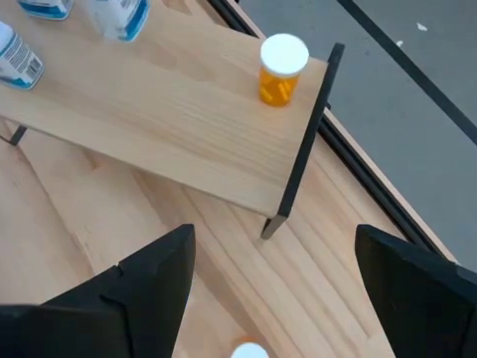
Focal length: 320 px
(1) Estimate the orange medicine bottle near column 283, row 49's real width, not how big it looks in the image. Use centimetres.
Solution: Probably around 3.8 centimetres.
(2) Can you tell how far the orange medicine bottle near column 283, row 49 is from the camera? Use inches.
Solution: Estimated at 11.8 inches.
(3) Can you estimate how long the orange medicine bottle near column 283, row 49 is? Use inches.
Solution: I'd guess 2.9 inches.
